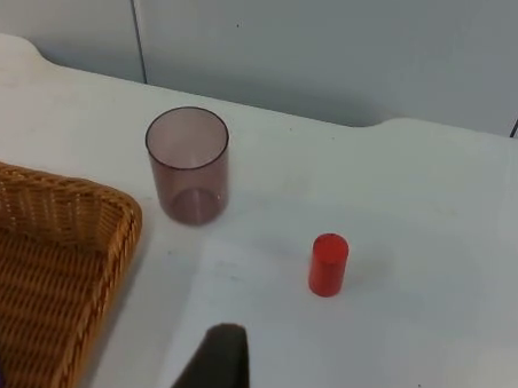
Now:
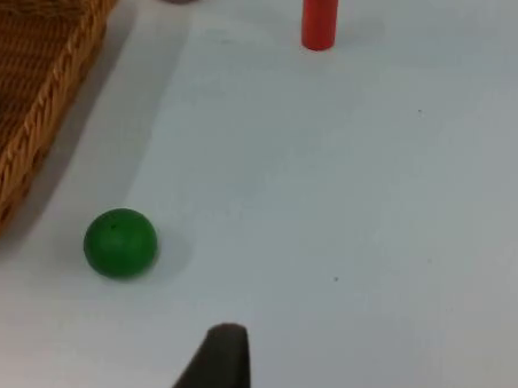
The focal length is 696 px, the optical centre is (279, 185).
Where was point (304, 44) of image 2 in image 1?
[311, 288]
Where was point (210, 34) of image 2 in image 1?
[220, 268]
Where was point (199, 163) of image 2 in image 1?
out of view
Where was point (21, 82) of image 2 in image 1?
[33, 330]
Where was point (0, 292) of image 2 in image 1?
out of view
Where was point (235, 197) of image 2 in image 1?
out of view
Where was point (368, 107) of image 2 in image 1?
[369, 374]
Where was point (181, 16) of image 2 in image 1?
[193, 242]
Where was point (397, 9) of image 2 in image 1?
[405, 245]
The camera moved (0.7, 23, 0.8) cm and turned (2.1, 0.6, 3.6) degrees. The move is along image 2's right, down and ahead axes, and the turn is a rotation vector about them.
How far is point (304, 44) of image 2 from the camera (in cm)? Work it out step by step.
In image 1: (311, 288)
Lens distortion: small
With the camera's turn undone = (311, 288) rotated by (-2.1, -0.6, -3.6) degrees = (311, 312)
Parallax in y = 312 − 44 = 268 px
Pixels from centre = 312 − 185 = 127 px
Depth = (focal length × move down − pixels from centre × move ahead) ÷ parallax = (696 × 23 − 127 × 0.8) ÷ 268 = (16008 − 101.6) ÷ 268 = 15906.4 ÷ 268 = 59.4 cm
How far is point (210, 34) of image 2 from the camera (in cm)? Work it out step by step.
In image 1: (220, 268)
Lens distortion: small
With the camera's turn undone = (220, 268) rotated by (-2.1, -0.6, -3.6) degrees = (218, 298)
Parallax in y = 298 − 34 = 264 px
Pixels from centre = 298 − 185 = 113 px
Depth = (focal length × move down − pixels from centre × move ahead) ÷ parallax = (696 × 23 − 113 × 0.8) ÷ 264 = (16008 − 90.4) ÷ 264 = 15917.6 ÷ 264 = 60.3 cm
